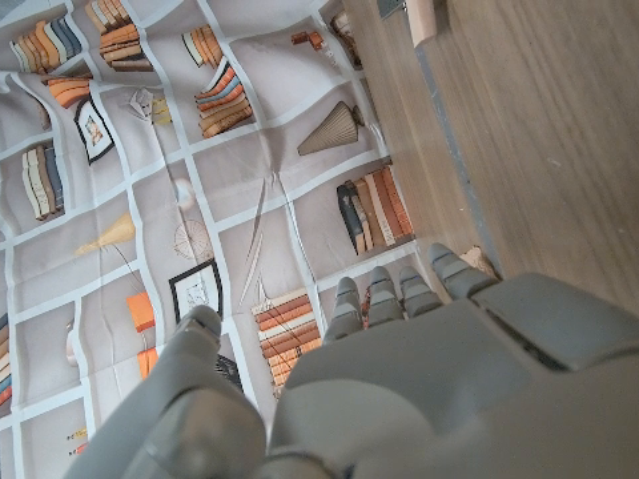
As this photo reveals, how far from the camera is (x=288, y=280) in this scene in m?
0.53

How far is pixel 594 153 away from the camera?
11.8cm

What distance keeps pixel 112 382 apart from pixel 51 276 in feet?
0.81

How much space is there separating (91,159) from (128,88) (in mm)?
161

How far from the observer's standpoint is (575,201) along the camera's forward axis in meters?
0.13

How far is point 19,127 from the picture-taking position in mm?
722

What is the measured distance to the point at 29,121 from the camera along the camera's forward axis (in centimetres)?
72.3

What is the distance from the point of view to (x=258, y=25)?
0.65 meters

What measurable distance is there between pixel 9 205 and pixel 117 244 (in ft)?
0.96

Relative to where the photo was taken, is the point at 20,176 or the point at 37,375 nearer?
the point at 37,375

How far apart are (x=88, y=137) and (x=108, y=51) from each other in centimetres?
20.3

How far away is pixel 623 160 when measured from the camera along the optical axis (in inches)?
4.20

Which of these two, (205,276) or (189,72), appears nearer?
(205,276)

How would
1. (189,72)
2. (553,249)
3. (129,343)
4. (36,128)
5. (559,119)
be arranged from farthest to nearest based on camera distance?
(36,128) > (189,72) > (129,343) > (553,249) > (559,119)

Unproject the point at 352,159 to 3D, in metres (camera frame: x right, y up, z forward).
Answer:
(0.061, 0.135, 0.541)

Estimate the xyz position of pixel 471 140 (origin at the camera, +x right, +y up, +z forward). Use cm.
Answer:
(11.5, 6.8, 21.8)

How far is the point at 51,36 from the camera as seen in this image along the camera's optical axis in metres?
0.75

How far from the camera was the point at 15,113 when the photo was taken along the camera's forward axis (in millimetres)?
732

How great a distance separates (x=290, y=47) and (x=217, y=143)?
0.23 m

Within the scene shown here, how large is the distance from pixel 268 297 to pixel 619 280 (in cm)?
46.9

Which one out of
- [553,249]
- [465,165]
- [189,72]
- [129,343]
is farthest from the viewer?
[189,72]

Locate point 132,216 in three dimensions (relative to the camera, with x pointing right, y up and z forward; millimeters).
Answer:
(-363, 41, 598)

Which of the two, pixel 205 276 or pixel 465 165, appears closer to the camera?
pixel 465 165
